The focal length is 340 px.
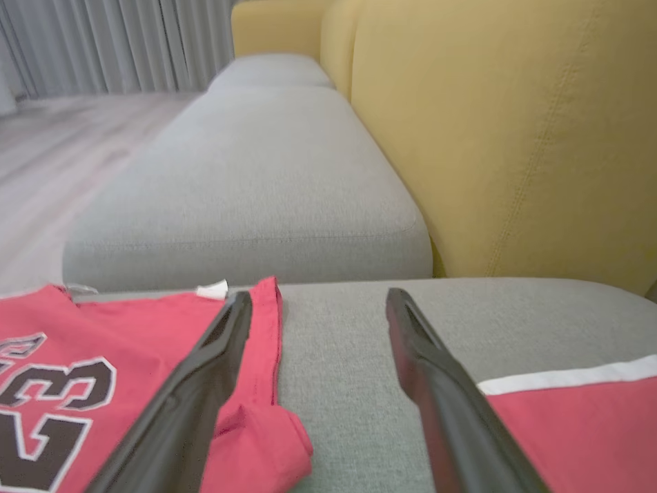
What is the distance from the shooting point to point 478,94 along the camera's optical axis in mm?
468

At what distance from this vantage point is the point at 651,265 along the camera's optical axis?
46.2 centimetres

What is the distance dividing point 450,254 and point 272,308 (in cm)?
35.9

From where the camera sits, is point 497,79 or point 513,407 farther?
point 497,79

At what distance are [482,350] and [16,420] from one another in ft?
1.031

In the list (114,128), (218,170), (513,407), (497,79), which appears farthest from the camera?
(114,128)

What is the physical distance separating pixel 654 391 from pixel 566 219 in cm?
27.4

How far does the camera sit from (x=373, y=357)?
0.809 ft

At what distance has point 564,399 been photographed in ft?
0.599

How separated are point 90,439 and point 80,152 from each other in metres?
2.060

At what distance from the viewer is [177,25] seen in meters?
2.924

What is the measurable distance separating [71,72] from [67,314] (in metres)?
3.760

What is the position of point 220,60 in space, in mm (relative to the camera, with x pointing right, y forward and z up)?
(-970, 3118, 1664)

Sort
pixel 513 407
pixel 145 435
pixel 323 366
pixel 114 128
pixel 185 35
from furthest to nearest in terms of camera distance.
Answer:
1. pixel 185 35
2. pixel 114 128
3. pixel 323 366
4. pixel 513 407
5. pixel 145 435

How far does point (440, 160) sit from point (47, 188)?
159.5 cm

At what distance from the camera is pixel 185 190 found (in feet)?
1.740

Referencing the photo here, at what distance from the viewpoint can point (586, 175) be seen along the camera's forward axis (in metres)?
0.387

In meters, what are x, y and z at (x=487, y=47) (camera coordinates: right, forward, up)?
(0.201, 0.451, 0.251)

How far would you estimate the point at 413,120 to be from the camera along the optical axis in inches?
27.13

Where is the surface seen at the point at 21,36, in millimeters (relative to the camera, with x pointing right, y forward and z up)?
(-2586, 2761, 1775)

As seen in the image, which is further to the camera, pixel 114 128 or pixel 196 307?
pixel 114 128

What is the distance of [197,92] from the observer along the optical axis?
3.161 metres
